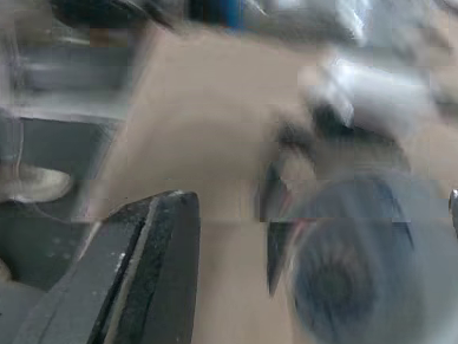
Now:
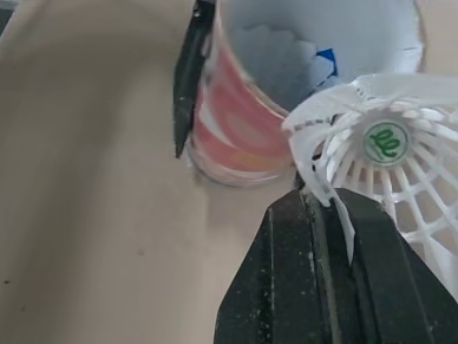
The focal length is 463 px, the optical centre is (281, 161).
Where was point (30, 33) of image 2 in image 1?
[130, 165]
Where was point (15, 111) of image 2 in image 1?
hidden
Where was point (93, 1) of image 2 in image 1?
[180, 130]
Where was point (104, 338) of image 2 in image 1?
out of view
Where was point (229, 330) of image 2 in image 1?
on the gripper
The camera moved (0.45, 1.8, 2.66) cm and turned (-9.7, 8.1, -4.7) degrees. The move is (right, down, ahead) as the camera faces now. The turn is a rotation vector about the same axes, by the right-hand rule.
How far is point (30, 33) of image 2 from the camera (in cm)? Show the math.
Same point in image 1: (130, 165)
Lens distortion: small
Corrected for the turn = (130, 165) rotated by (9.7, -8.1, 4.7) degrees = (54, 68)
Shift in y = 68 − 33 = 35 px
Pixels from centre = 68 − 161 = -93 px
Depth = (focal length × move down − pixels from centre × move ahead) / shift = (463 × 1.8 − (-93) × 2.66) / 35 = (833.4 − (-247.38)) / 35 = 1080.78 / 35 = 30.9 cm
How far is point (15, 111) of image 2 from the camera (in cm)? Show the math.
Same point in image 1: hidden, so can't triangulate
Estimated depth ≈ 26.3 cm
